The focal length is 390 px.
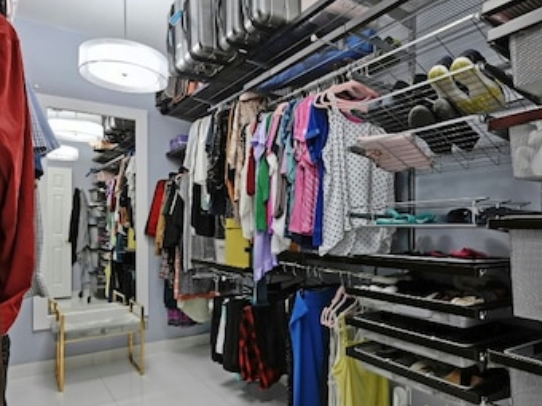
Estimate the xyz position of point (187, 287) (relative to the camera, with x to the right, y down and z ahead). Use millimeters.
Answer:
(-693, 725, 3288)

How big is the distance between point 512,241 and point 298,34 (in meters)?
1.67

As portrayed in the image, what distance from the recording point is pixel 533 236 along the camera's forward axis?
3.16ft

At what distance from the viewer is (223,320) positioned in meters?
2.57

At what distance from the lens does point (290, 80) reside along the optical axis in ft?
7.87

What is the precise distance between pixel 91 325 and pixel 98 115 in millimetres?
1768

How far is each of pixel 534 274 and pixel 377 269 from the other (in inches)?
37.7

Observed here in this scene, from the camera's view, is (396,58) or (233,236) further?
(233,236)

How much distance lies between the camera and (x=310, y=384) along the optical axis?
187cm

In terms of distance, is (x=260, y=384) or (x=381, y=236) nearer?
(x=381, y=236)

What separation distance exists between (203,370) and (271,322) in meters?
1.14

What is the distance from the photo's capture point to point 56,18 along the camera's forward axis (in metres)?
3.16

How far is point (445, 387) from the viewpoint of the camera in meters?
1.23

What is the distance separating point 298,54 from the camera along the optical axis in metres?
2.03

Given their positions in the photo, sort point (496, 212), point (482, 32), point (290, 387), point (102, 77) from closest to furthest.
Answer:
1. point (496, 212)
2. point (482, 32)
3. point (290, 387)
4. point (102, 77)

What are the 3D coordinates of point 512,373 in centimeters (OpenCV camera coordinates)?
(67, 47, 100)

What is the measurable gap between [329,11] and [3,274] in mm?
1766

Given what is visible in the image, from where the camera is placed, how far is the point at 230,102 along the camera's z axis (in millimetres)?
2756

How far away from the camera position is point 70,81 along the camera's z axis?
337cm

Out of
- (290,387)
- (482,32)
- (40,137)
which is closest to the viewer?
(40,137)

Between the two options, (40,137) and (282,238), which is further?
(282,238)

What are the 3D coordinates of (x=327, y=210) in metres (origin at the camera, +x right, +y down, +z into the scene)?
(0.27, 0.04, 1.76)

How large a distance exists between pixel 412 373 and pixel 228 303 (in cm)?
140
